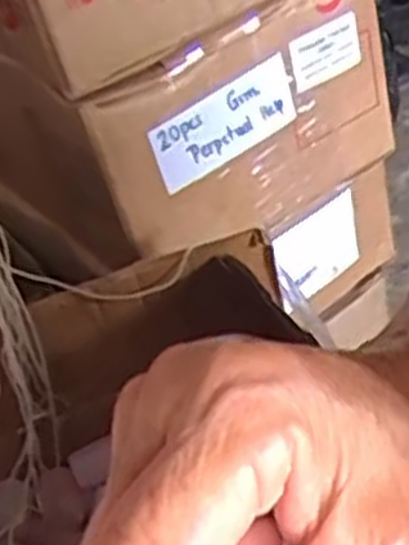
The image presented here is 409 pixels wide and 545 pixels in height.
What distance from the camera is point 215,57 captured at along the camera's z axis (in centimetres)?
78.3

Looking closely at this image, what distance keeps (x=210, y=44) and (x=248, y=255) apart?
7.07 inches

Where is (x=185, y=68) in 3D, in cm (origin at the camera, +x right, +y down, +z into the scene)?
(-1.5, -16.8, 77.4)

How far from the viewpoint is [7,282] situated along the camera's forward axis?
0.70 m

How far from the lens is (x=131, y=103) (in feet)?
2.51

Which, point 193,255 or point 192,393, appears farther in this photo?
point 193,255

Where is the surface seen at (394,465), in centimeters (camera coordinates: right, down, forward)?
(3.9, 4.0, 19.3)

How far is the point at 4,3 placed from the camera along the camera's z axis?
75.3 cm

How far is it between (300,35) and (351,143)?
5.28 inches

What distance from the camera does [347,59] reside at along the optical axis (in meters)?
0.87

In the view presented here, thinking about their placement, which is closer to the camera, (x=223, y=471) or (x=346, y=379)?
(x=223, y=471)

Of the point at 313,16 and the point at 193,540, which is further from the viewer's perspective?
the point at 313,16

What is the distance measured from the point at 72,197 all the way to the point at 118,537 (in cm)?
74.4

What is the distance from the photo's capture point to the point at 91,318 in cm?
74.2

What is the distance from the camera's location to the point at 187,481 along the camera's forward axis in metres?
0.17

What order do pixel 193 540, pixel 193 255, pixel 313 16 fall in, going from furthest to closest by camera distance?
pixel 313 16 → pixel 193 255 → pixel 193 540

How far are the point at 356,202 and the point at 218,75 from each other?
0.993 feet

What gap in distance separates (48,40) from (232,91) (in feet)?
0.57

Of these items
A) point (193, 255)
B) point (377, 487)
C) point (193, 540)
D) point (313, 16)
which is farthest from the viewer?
point (313, 16)

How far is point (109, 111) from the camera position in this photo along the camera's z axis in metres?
0.76

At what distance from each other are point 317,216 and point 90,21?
37.3 centimetres

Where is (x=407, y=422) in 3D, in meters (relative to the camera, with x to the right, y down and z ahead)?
(0.043, 0.032, 0.197)

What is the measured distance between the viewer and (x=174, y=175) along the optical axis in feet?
2.65
